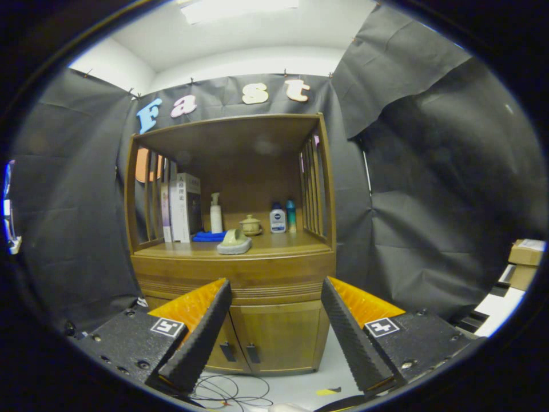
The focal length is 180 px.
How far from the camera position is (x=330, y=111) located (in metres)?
1.101

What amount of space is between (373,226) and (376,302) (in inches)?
38.05

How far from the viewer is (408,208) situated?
0.721 m

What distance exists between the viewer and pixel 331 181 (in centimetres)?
40.2

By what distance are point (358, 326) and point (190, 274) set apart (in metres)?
0.419

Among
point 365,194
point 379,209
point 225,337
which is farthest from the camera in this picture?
point 365,194

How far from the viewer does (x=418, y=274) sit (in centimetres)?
56.1

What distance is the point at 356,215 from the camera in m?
0.987

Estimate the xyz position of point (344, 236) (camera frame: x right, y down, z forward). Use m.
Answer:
(0.399, 0.199, 0.986)

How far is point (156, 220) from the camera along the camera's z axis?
21.60 inches

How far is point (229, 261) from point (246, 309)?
15.6 centimetres

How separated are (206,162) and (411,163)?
96.3cm

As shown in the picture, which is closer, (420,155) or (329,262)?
(329,262)

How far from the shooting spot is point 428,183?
0.597 m

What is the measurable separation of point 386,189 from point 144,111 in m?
1.935

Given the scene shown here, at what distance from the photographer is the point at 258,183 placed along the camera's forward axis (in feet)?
2.492

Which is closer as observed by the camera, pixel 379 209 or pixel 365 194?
pixel 379 209

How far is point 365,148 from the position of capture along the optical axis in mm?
1024

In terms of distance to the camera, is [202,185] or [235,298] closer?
[235,298]

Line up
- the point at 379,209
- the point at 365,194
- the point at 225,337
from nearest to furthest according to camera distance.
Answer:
the point at 225,337
the point at 379,209
the point at 365,194

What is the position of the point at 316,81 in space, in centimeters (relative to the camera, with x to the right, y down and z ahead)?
(33.6, -118.8, 114.9)

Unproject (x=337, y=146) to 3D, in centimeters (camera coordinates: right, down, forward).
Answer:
(39.0, -43.2, 105.3)

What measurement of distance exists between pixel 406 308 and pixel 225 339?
2.430 feet
